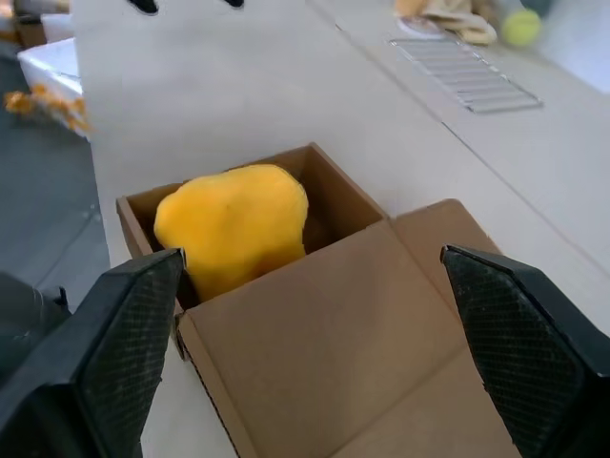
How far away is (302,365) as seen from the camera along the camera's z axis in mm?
164

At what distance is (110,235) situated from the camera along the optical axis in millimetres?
269

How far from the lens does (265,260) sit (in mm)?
222

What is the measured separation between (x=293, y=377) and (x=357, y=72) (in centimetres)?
46.1

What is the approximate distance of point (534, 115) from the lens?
52.3cm

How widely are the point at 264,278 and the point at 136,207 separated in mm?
97

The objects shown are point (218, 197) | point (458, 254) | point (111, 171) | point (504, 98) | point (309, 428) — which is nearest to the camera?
point (458, 254)

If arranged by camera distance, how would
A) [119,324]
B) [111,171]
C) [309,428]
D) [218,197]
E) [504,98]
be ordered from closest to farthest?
[119,324] < [309,428] < [218,197] < [111,171] < [504,98]

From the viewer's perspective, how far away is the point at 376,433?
0.15 m

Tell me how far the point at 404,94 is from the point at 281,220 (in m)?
0.36

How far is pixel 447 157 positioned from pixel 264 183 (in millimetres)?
268

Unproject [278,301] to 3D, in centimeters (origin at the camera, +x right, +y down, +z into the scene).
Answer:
(-0.9, 3.7, 17.9)

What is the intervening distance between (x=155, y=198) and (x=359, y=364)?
0.15m

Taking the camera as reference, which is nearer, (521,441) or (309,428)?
(521,441)

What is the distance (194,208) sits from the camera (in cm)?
20.7

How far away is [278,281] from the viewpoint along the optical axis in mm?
186

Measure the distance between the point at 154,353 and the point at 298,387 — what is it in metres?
0.10

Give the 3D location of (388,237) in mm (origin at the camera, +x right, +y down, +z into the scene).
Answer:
(52, 8, 219)

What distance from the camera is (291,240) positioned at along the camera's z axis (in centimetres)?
22.9

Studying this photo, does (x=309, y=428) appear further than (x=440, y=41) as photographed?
No

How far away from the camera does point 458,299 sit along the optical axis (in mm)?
96

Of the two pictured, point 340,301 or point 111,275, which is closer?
point 111,275

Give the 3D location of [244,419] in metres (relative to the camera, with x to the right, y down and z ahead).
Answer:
(-0.021, 0.078, 0.148)
